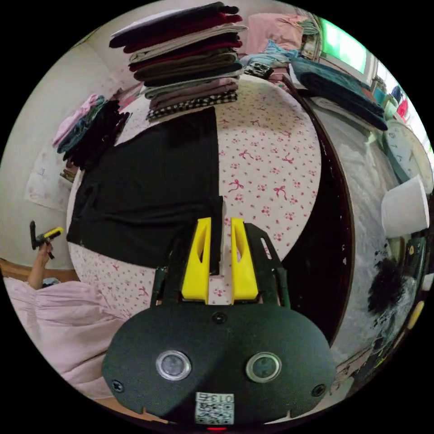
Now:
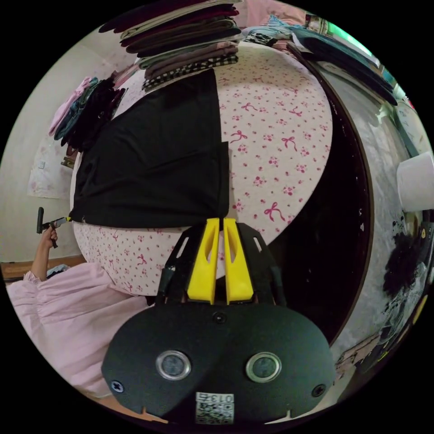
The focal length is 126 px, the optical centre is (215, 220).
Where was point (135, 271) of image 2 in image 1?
[136, 301]
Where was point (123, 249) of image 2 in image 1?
[124, 279]
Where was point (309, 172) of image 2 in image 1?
[296, 219]
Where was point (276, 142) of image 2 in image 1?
[269, 192]
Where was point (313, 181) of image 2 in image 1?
[299, 226]
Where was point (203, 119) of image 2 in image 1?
[204, 165]
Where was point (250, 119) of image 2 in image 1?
[246, 168]
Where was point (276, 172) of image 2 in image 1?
[268, 220]
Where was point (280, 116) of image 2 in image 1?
[274, 165]
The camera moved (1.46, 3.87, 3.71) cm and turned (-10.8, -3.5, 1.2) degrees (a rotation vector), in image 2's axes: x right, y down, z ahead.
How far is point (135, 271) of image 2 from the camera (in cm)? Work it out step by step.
Match in image 1: (136, 301)
Lens distortion: too large to triangulate
Depth by eye ≈ 28.5 cm
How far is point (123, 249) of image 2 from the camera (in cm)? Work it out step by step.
Match in image 1: (124, 279)
Lens distortion: too large to triangulate
Depth by eye ≈ 29.9 cm
